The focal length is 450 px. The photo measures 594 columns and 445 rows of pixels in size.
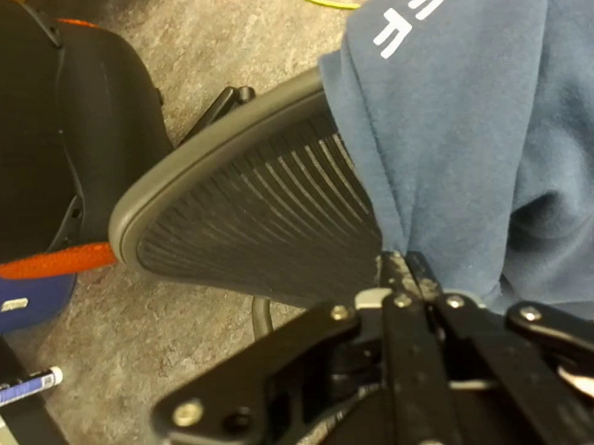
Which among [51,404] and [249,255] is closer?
[249,255]

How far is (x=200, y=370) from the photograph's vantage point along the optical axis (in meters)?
1.444

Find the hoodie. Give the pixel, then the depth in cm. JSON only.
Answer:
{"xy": [457, 142], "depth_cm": 19.0}

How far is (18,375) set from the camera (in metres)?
1.677

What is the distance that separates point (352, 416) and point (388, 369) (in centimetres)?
1.2

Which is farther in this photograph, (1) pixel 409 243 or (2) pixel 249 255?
(2) pixel 249 255

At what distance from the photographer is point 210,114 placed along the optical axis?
1296 millimetres

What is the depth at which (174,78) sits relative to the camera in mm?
1457

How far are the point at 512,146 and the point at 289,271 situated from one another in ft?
1.026

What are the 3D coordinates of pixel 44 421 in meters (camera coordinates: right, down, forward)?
(-0.886, 0.702, 1.642)

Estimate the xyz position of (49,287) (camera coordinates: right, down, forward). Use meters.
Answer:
(-0.812, 0.213, 1.535)

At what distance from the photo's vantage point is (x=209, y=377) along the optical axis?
0.096 meters

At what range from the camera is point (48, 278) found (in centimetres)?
152.3

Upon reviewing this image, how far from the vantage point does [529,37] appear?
0.185 m

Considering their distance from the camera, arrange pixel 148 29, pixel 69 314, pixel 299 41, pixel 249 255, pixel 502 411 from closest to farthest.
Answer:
pixel 502 411 → pixel 249 255 → pixel 299 41 → pixel 148 29 → pixel 69 314

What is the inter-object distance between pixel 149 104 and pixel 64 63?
6.97 inches

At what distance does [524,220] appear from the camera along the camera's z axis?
0.222 metres

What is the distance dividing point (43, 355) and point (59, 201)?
3.968ft
